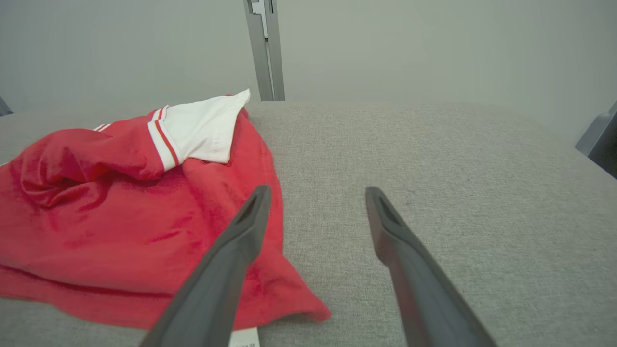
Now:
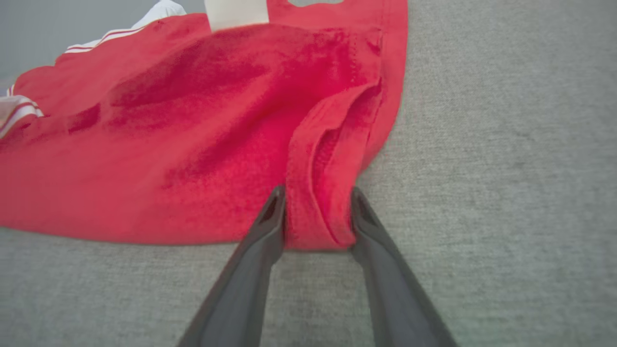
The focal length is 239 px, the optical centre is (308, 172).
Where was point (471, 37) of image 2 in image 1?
[395, 143]
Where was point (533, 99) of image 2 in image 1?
[419, 176]
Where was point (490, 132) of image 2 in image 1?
[396, 189]
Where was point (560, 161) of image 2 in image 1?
[426, 204]
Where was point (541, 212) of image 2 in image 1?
[414, 224]
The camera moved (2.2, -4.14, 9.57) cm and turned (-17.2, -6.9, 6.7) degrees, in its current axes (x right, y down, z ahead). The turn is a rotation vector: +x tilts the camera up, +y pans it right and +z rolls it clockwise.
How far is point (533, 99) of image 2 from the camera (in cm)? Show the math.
Match in image 1: (419, 176)
Lens distortion: too large to triangulate
Estimated depth ≈ 11.3 cm
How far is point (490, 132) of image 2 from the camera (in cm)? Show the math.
Match in image 1: (396, 189)
Lens distortion: small
With the camera's turn undone = (396, 189) rotated by (17.2, 6.9, -6.7) degrees = (431, 102)
Parallax in x = 431 − 490 = -59 px
Pixels from centre = 431 − 308 = 123 px
Depth = (focal length × move right − pixels from centre × move ahead) ÷ parallax = (239 × 2.2 − 123 × 9.57) ÷ (-59) = (525.8 − 1177.11) ÷ (-59) = -651.31 ÷ (-59) = 11.0 cm
